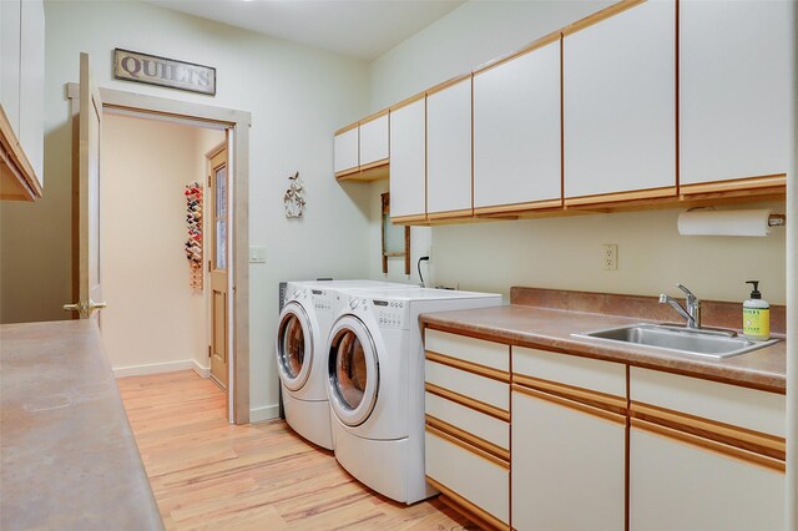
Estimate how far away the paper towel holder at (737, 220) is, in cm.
149.2
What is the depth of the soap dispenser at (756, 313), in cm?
149.3
